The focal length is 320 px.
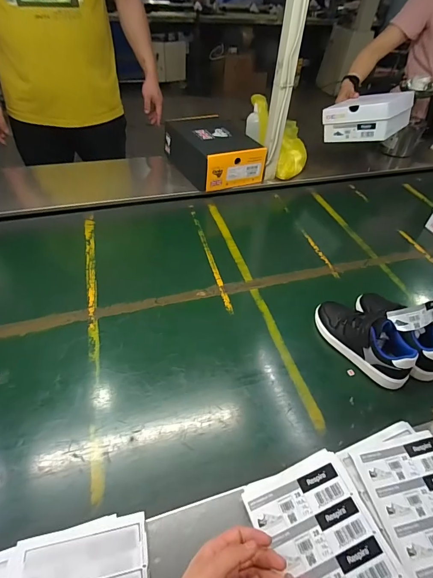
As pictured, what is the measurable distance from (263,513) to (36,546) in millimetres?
269

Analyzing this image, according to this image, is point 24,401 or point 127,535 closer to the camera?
point 127,535

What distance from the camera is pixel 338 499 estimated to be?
1.371 ft

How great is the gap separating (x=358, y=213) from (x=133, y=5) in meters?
1.080

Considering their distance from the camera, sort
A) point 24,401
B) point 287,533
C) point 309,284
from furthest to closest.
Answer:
point 309,284
point 24,401
point 287,533

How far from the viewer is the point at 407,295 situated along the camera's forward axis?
0.749m

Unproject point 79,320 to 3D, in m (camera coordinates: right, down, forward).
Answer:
(-0.273, 0.064, 0.648)

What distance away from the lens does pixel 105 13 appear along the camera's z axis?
1.043 meters

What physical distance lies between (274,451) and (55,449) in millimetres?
327

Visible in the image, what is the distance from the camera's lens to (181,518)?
0.410m

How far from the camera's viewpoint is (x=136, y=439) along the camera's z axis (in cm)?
49.6

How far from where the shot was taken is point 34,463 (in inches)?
18.49

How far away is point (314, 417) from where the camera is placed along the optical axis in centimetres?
53.5

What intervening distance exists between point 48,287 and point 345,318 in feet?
4.659

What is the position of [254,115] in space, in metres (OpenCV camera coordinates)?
(0.125, -0.569, 1.068)

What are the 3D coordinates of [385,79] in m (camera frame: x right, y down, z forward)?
(0.734, -0.909, 1.412)

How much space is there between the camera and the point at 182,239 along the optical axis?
90.9 cm

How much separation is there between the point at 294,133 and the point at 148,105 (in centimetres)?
57.3

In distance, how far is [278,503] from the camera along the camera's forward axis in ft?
1.367

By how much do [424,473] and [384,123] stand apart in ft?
2.813

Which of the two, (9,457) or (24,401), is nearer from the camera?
(9,457)

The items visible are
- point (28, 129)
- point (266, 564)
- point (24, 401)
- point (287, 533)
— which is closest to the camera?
point (266, 564)
